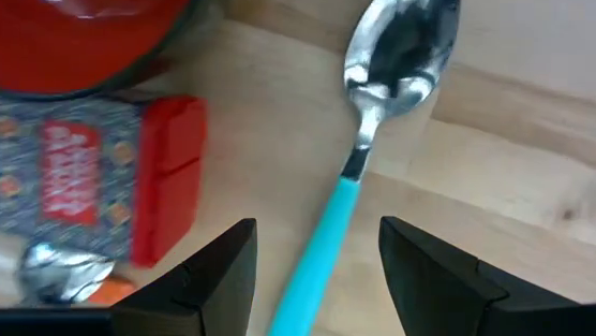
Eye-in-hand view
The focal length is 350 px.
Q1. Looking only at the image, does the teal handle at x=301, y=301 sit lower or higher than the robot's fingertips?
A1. lower

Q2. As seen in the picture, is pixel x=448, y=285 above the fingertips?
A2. no

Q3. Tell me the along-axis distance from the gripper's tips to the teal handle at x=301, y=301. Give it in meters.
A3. 0.041 meters

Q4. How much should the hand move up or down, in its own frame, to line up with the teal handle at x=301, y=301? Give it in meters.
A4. 0.059 meters down

